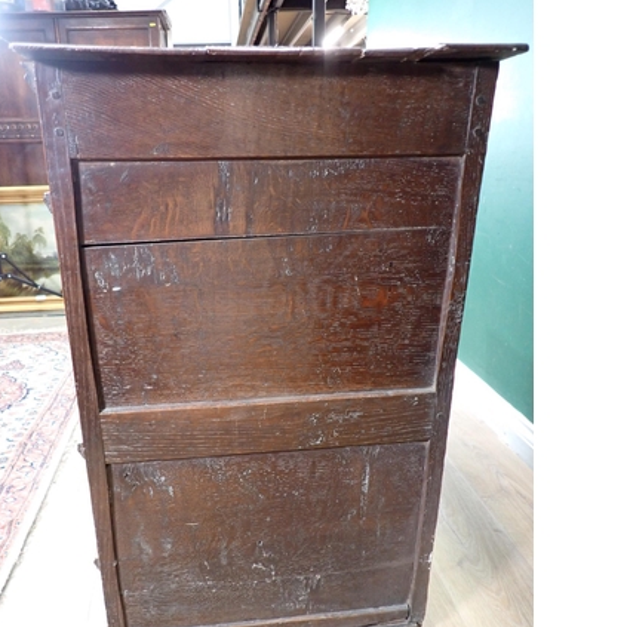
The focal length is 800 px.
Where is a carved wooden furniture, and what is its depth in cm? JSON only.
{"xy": [264, 334], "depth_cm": 119.4}
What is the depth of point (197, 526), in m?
1.296
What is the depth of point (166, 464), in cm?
124.6
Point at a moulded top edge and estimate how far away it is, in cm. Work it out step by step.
Location: (267, 55)
Edge pixels: (14, 46), (525, 51)
Size in pixels = √((525 − 14)² + (51 − 46)²) = 511 px
Real size ≈ 65.4 cm
Depth = focal length × real size / size in pixels = 800 × 65.4 / 511 = 102.4 cm
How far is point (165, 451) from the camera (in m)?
1.230
